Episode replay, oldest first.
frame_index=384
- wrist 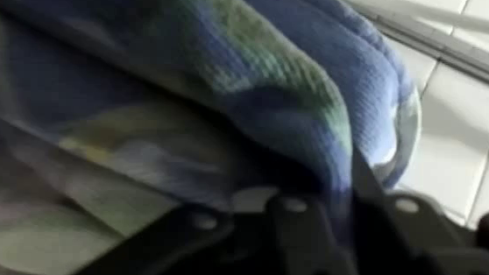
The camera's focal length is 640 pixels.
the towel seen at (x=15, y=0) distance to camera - 135 millimetres
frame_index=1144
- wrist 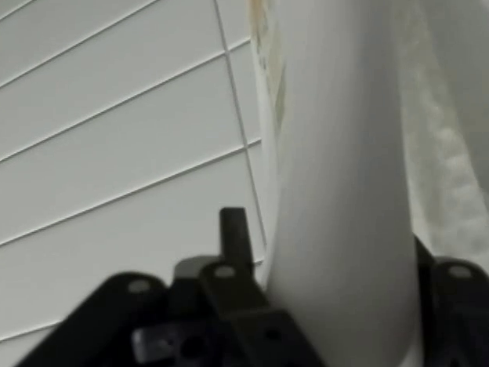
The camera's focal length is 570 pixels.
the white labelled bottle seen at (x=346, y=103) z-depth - 137 millimetres
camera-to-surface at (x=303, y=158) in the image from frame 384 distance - 133 millimetres
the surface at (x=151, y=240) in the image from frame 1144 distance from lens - 372 millimetres
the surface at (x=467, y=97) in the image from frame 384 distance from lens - 659 millimetres
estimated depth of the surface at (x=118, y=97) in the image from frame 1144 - 422 millimetres
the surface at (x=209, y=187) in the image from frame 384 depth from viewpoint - 141 millimetres
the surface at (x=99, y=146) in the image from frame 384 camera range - 140 millimetres
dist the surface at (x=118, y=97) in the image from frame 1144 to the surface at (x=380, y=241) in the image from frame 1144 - 325 millimetres
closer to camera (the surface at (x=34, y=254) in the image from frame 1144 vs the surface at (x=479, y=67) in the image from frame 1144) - the surface at (x=479, y=67) in the image from frame 1144
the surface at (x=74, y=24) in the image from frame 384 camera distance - 136 millimetres
